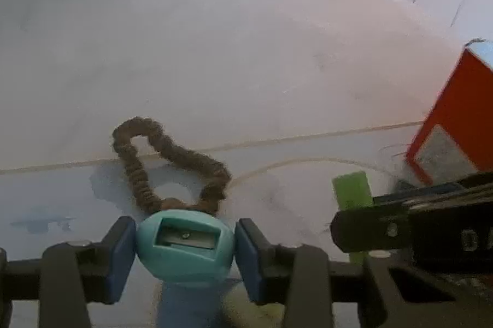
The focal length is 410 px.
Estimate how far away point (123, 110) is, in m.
0.296
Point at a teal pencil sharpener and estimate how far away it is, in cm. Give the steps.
Location: (185, 246)
Endpoints: (180, 284), (188, 209)
Span in pixels = sqrt((188 - 180)^2 + (284 - 209)^2) = 75 px
Actual span ≈ 2.6 cm
Distance = focal length * actual span / span in pixels = 410 * 2.6 / 75 = 14.2 cm
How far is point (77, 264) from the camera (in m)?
0.093
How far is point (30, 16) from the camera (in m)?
0.378
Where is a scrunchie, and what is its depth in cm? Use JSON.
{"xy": [170, 166], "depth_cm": 26.2}
